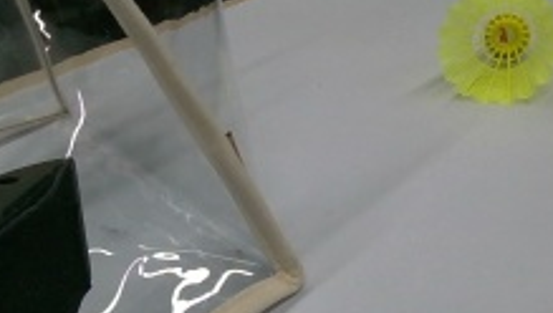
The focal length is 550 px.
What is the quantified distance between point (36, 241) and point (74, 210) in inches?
0.41

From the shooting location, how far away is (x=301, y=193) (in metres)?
0.253

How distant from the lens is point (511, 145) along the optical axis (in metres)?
0.261

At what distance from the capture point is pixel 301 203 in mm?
247

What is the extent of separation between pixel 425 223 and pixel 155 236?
0.381 feet

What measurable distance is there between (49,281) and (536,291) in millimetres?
160

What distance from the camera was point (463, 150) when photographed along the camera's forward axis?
264mm

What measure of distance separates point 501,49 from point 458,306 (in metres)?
0.168

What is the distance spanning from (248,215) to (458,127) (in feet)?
0.460

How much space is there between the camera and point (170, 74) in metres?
0.181

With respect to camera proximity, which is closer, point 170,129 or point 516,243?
point 516,243

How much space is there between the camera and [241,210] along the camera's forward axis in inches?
7.75

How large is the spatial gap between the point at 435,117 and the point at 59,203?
0.245 meters

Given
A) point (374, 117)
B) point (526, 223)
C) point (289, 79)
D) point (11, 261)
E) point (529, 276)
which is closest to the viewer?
point (11, 261)

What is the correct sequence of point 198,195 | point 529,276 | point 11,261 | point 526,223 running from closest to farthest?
point 11,261
point 529,276
point 526,223
point 198,195

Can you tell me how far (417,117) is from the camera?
0.299 meters

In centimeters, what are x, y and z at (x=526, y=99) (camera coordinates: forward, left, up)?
(29.7, -14.0, 3.2)

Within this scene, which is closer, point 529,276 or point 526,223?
point 529,276

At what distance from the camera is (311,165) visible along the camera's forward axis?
0.897 ft

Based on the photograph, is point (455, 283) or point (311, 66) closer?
point (455, 283)

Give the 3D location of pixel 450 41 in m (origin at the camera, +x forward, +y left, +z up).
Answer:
(0.303, -0.098, 0.064)

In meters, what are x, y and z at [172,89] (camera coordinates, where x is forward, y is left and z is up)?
(0.183, 0.033, 0.022)

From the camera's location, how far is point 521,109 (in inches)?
11.38
